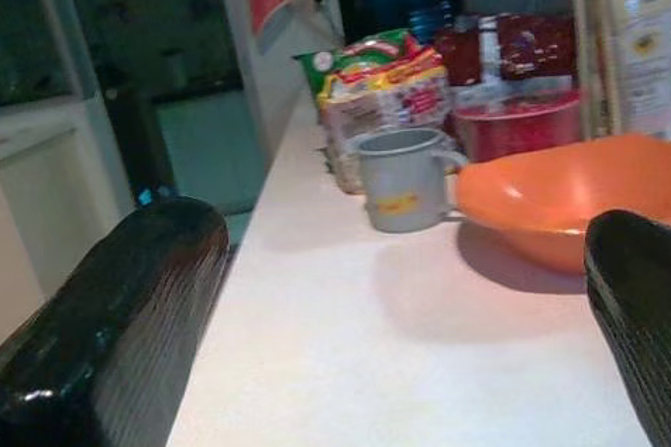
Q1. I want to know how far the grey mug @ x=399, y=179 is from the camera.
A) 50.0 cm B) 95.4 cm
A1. A)

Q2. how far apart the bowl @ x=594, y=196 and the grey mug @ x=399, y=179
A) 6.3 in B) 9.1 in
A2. A)

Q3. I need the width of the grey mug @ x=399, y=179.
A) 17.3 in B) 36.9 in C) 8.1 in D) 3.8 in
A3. D)

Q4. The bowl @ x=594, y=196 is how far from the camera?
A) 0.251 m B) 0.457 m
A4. B)

